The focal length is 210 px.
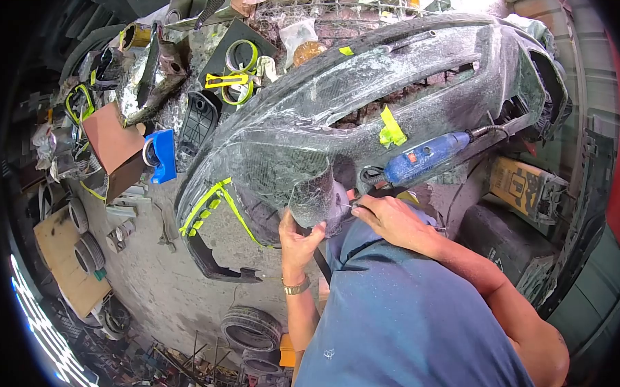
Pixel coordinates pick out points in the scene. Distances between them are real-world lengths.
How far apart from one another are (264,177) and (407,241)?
294 millimetres

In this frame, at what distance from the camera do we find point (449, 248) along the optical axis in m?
0.278

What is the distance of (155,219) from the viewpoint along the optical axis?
1663 mm

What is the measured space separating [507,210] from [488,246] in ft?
1.150

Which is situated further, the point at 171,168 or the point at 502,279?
the point at 171,168

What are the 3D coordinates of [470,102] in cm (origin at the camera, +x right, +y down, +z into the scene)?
(29.7, -17.1, 28.2)

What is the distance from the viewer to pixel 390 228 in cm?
31.2

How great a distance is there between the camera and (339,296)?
0.330m

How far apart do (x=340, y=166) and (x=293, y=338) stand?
1.175ft

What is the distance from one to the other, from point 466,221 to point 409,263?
1469 millimetres

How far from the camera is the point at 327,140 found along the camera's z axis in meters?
0.331

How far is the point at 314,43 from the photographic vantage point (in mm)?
361

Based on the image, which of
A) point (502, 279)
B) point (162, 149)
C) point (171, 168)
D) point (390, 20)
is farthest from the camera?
point (171, 168)

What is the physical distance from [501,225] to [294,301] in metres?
1.413

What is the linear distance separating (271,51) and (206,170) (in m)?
0.317

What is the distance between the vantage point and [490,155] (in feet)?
3.819

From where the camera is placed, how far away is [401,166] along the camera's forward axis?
341 mm

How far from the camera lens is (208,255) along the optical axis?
2.432 feet

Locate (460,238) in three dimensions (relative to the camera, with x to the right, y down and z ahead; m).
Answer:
(1.263, 0.391, 1.419)

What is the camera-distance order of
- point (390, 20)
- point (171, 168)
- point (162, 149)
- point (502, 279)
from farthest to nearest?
point (171, 168) → point (162, 149) → point (390, 20) → point (502, 279)

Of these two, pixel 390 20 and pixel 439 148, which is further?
pixel 390 20

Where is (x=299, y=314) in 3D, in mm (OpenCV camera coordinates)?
(-24, 233, 357)
